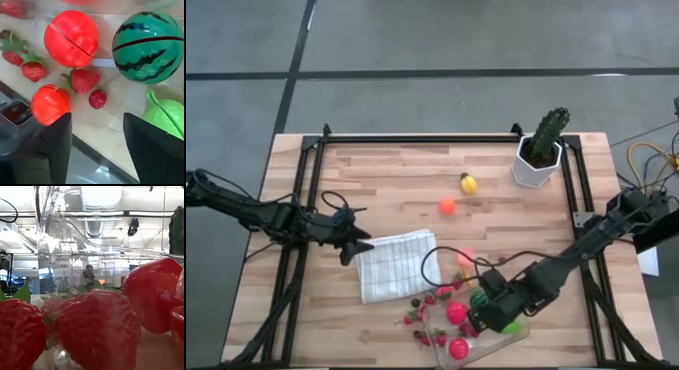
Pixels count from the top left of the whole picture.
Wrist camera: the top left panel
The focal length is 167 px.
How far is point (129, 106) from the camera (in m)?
0.212
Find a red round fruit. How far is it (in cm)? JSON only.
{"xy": [71, 39], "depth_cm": 15.1}
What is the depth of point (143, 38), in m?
0.124
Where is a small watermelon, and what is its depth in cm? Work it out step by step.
Pixel: (148, 47)
Edge pixels: (148, 12), (148, 84)
Span in pixels = 84 - 12 = 72 px
True span ≈ 5.7 cm
Depth = focal length * true span / span in pixels = 167 * 5.7 / 72 = 13.2 cm
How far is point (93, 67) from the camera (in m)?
0.213
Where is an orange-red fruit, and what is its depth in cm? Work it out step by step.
Pixel: (50, 104)
Edge pixels: (33, 113), (66, 92)
Span in pixels = sqrt((66 - 33)^2 + (113 - 92)^2) = 39 px
True span ≈ 5.2 cm
Depth = focal length * true span / span in pixels = 167 * 5.2 / 39 = 22.3 cm
